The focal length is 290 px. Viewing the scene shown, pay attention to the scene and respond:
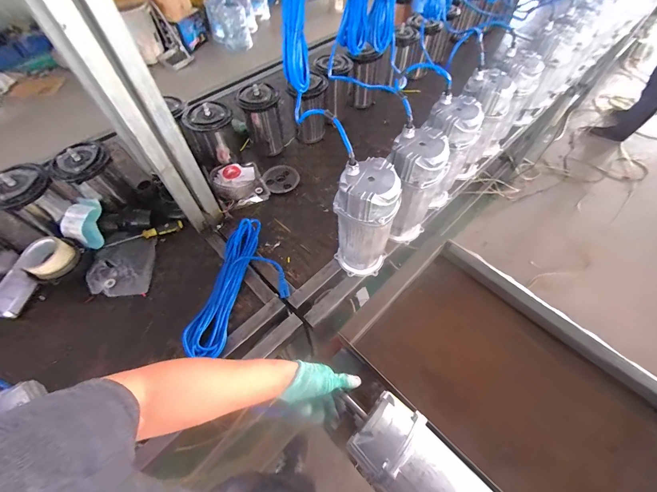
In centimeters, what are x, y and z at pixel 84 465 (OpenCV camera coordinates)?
(-20.6, 18.6, 24.6)

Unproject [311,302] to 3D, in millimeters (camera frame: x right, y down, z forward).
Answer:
(-46, 147, 765)

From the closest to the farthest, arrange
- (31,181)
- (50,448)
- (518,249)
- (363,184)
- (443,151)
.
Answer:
(50,448), (363,184), (443,151), (31,181), (518,249)

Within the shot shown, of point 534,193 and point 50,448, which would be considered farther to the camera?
point 534,193

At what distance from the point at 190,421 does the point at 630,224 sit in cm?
269.2

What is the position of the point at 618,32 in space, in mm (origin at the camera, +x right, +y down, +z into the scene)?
(1601, -1178, 1607)

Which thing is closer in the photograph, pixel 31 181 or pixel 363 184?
pixel 363 184

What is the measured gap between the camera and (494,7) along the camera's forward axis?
4.989 feet

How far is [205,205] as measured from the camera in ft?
2.666

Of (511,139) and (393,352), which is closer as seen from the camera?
(393,352)

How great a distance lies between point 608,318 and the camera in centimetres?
173.8

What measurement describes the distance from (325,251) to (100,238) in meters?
0.629

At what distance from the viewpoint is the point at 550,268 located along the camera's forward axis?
1963mm

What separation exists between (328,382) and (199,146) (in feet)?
2.525

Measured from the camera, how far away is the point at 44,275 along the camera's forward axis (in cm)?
71.0

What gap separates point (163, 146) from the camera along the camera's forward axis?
0.641m

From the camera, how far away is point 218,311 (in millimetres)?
699

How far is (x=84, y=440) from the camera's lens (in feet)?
0.867

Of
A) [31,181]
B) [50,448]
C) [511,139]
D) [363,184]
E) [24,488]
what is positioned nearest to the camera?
[24,488]

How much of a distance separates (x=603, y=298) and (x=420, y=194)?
6.256 feet

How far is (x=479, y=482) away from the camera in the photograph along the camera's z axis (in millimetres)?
481

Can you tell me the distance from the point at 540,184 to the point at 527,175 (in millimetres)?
119

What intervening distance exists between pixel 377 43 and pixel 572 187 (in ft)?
6.636
